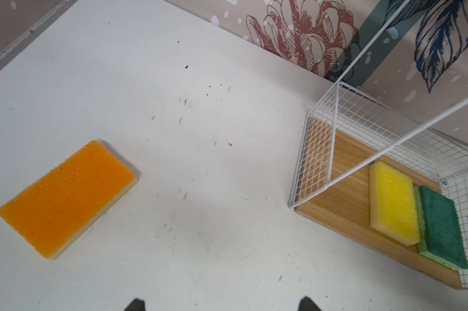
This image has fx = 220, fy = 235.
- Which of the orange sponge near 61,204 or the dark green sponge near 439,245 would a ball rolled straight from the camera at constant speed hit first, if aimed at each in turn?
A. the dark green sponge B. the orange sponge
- B
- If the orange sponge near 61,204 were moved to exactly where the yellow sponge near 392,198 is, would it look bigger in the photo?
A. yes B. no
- B
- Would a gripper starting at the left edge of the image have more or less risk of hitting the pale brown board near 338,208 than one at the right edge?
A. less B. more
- A
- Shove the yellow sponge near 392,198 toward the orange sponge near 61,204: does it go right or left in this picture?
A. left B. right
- A
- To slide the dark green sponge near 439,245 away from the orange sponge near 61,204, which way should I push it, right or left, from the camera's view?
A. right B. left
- A
